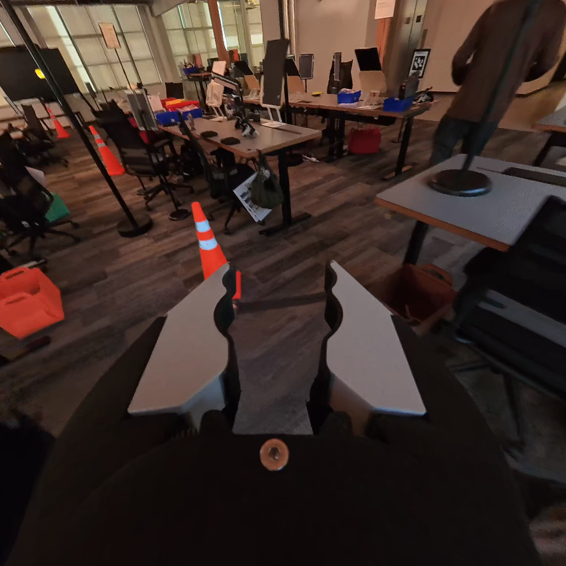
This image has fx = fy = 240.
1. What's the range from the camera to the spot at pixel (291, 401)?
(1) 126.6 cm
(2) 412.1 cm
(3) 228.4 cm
(1)
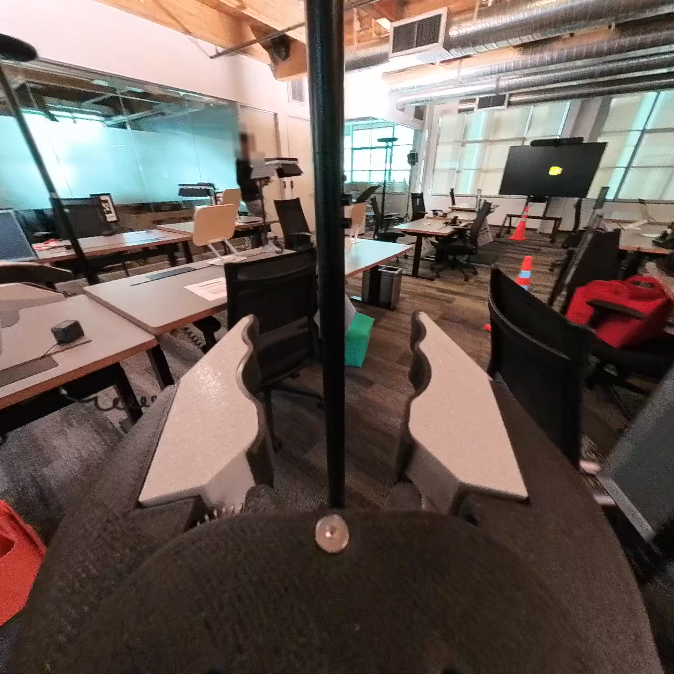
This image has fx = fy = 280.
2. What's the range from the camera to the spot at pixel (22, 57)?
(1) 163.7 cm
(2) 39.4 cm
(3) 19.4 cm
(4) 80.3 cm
(1)
